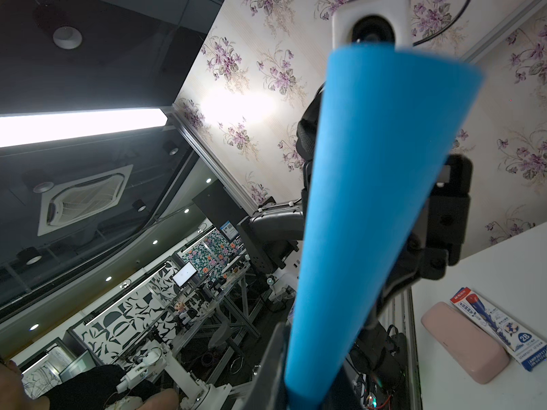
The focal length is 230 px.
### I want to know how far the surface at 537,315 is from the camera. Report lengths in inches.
13.8

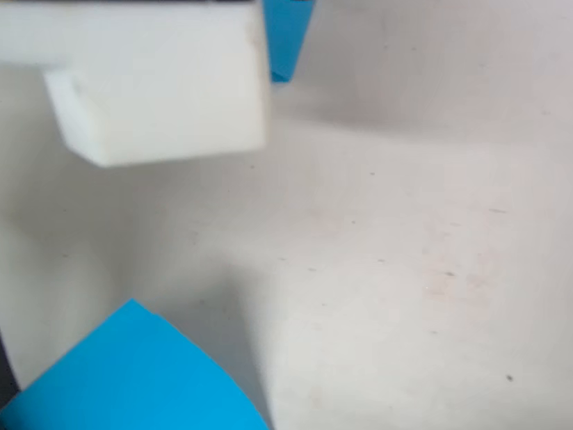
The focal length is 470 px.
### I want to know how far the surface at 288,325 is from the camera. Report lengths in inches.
4.9

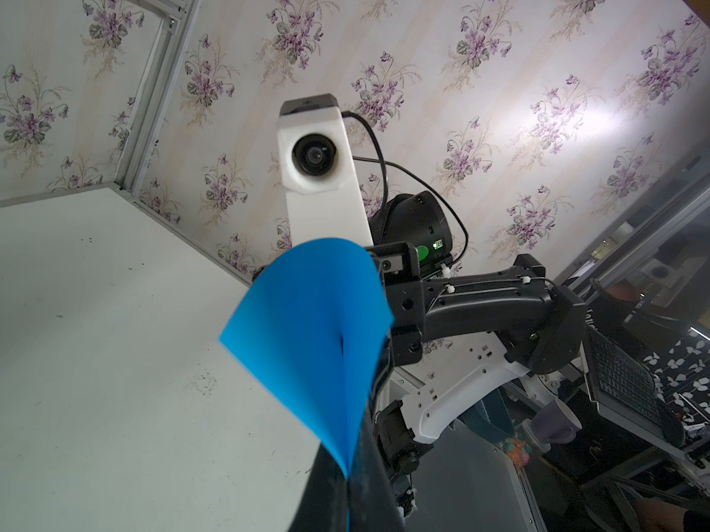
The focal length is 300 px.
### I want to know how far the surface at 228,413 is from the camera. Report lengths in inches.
18.9

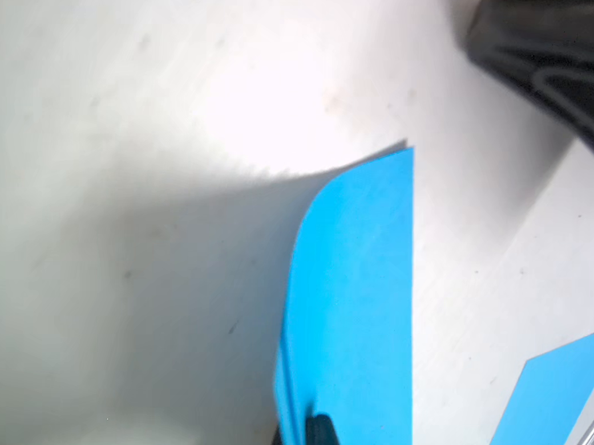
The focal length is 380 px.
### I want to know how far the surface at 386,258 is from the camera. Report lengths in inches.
3.5

